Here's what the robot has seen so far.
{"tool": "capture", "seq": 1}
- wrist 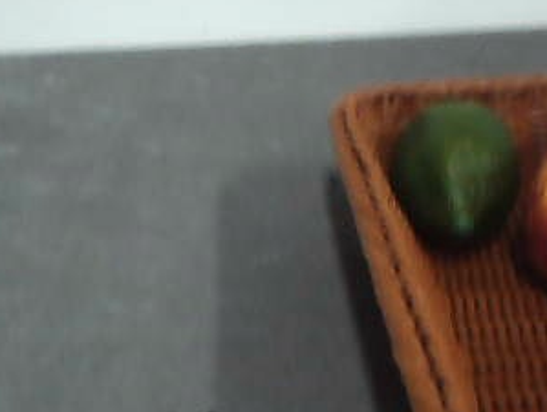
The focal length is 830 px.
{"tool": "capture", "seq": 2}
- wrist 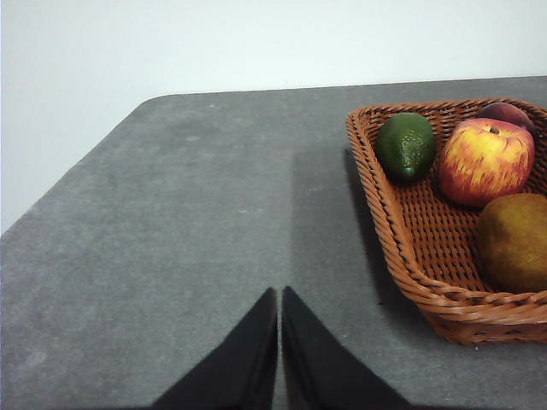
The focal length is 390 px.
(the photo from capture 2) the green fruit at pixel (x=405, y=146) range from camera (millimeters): 354
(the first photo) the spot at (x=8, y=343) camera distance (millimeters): 349
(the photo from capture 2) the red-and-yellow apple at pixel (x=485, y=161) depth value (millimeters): 301
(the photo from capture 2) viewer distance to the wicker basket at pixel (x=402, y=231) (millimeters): 238
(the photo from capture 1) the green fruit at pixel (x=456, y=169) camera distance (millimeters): 371
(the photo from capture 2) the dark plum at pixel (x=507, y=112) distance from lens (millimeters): 357
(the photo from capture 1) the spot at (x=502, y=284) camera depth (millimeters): 370
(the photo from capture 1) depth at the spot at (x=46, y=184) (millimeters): 486
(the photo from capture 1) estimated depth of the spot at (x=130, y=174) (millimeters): 497
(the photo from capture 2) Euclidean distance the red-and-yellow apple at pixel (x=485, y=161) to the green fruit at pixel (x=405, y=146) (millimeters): 72
